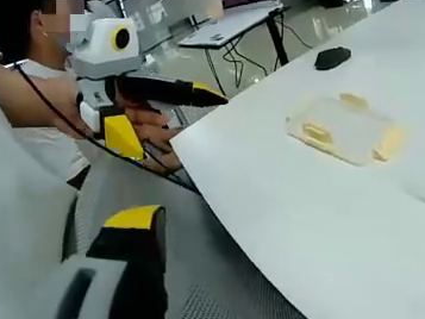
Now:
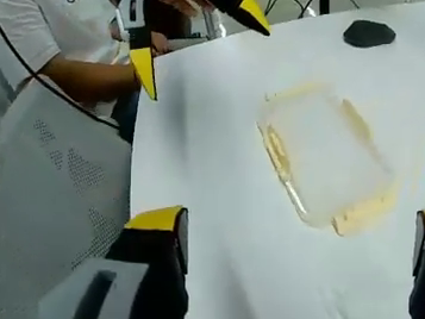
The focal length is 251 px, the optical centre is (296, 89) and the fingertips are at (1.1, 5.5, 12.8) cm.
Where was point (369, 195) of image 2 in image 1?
[384, 134]
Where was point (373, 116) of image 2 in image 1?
[365, 94]
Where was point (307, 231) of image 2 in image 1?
[362, 168]
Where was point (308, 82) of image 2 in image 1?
[309, 100]
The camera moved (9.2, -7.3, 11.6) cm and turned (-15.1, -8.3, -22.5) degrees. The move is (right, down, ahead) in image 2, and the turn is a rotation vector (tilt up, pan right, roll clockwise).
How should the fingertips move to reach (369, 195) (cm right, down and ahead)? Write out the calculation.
In image 1: (384, 134)
Lens distortion: large, but it mostly cancels out here
Corrected for the turn = (384, 134) rotated by (15.1, 8.3, 22.5) degrees = (411, 108)
Shift in y = 108 − 195 = -87 px
Pixels from centre = 108 − 89 = 19 px
Depth = (focal length × move down − pixels from centre × move ahead) ÷ shift = (251 × (-7.3) − 19 × 11.6) ÷ (-87) = (-1832.3 − 220.4) ÷ (-87) = -2052.7 ÷ (-87) = 23.6 cm
Right of the camera ≈ 7.5 cm
Down from the camera ≈ 11.0 cm
From the fingertips = (right, down, depth) − fingertips = (7.5, 11.0, 23.6) − (1.1, 5.5, 12.8) = (6.4, 5.5, 10.8) cm
Is that point where the fingertips would close? no
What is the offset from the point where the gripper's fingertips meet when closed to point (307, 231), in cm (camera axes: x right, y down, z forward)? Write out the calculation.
In image 1: (362, 168)
Lens distortion: too large to triangulate
Estimated depth ≈ 20.5 cm
Right of the camera ≈ 1.0 cm
Down from the camera ≈ 13.1 cm
From the fingertips = (right, down, depth) − fingertips = (1.0, 13.1, 20.5) − (1.1, 5.5, 12.8) = (-0.1, 7.6, 7.7) cm
Is that point where the fingertips would close? no
